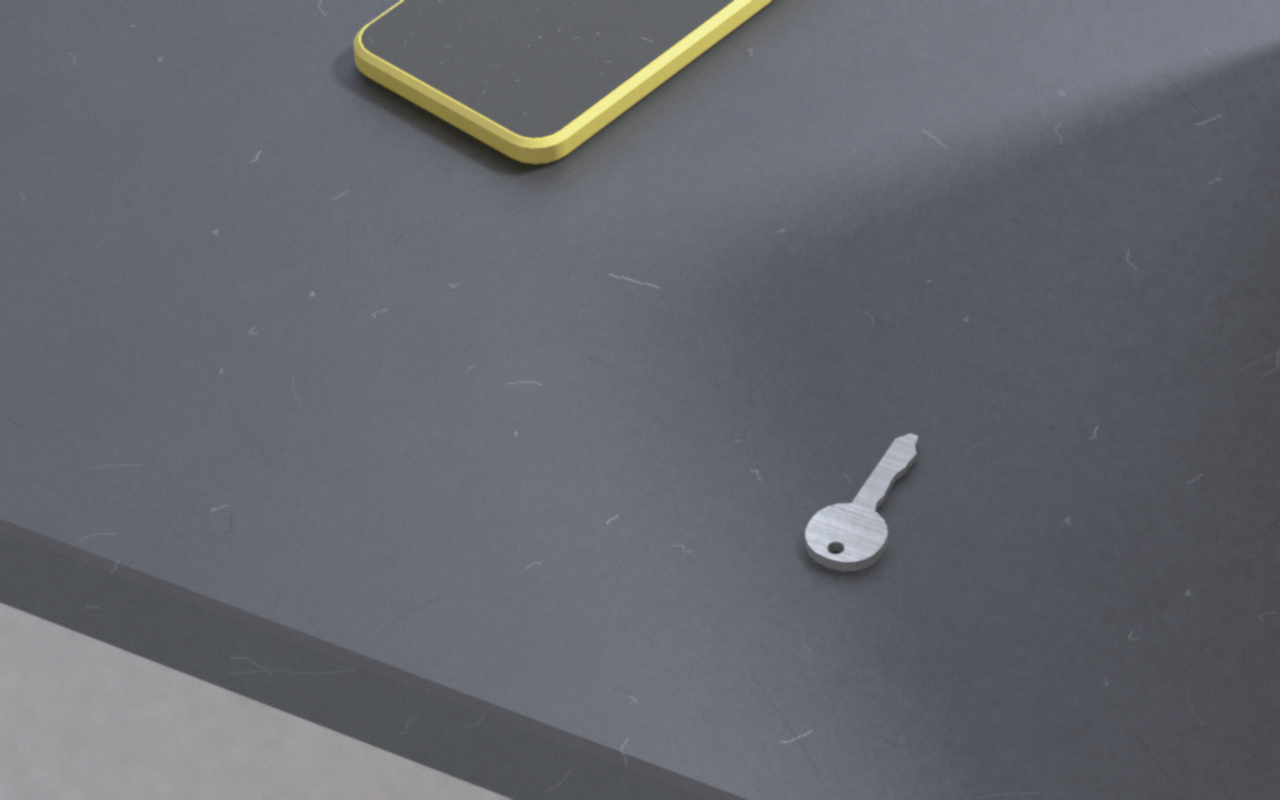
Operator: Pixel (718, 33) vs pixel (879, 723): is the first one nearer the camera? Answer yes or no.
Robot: no
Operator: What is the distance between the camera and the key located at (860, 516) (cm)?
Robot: 97.9
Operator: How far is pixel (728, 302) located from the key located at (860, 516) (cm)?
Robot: 8.2
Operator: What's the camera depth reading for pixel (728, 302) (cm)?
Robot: 103.7
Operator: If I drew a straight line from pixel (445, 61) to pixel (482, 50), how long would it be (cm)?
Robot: 1.0
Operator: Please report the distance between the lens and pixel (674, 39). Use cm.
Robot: 109.7
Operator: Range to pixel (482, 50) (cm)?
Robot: 109.7
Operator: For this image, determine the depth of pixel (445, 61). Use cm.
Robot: 109.5
